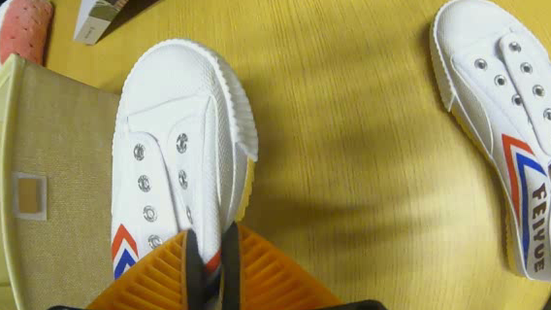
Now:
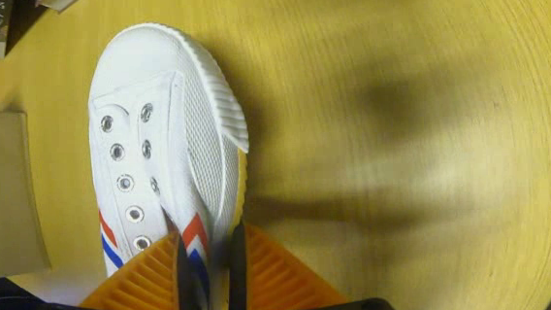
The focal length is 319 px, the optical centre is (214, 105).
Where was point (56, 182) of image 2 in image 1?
hidden
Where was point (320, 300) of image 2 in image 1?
on the gripper
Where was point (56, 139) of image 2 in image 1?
hidden
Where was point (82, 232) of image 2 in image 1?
hidden
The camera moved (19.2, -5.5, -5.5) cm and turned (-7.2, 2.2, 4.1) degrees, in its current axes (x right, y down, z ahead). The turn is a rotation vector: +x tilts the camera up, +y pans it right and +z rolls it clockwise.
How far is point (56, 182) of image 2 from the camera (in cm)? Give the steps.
Match in image 1: hidden, so can't triangulate
Depth ≈ 37.5 cm
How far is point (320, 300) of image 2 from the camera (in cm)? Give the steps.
Match in image 1: it moves with the camera, so can't triangulate
Depth ≈ 7.5 cm
